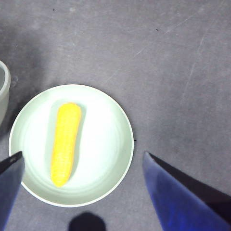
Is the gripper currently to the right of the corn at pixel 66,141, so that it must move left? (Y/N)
Y

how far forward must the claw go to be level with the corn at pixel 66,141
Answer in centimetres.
19

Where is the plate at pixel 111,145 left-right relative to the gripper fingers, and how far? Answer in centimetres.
5 to the right

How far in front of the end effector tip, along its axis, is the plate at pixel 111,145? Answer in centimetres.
21

